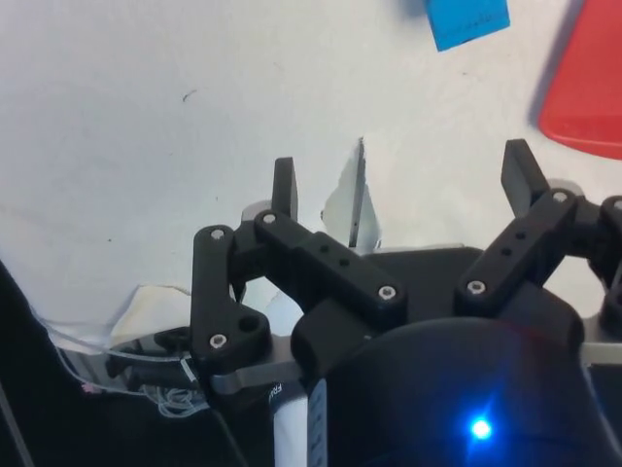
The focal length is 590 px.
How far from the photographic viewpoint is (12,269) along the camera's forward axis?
0.658 m

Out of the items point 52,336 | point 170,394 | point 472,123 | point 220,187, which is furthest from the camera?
point 170,394

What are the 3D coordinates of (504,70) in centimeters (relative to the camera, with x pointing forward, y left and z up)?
(48.4, -15.6, 14.1)

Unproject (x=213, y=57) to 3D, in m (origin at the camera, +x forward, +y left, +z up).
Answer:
(0.459, 0.077, 0.144)

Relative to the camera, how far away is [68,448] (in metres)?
0.901

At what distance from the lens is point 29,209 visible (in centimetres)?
58.4

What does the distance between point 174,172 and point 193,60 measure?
0.126m

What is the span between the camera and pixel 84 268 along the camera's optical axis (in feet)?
2.177

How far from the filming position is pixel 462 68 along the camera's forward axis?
480 mm

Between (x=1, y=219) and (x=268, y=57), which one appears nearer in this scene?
(x=268, y=57)

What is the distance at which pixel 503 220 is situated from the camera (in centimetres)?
63.9

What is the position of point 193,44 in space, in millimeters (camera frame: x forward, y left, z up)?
(449, 90, 151)

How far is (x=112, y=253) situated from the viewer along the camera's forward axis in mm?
645

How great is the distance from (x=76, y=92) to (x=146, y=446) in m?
0.620

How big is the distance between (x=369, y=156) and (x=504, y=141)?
0.124 metres

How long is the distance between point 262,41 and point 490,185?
276mm

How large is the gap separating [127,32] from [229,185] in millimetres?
174

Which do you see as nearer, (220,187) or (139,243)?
(220,187)

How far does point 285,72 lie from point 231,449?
2.083ft

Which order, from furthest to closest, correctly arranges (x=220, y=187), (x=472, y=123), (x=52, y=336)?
(x=52, y=336)
(x=220, y=187)
(x=472, y=123)

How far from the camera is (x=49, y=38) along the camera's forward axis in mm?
438

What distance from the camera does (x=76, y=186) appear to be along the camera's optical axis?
562 millimetres

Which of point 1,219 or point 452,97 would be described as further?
point 1,219
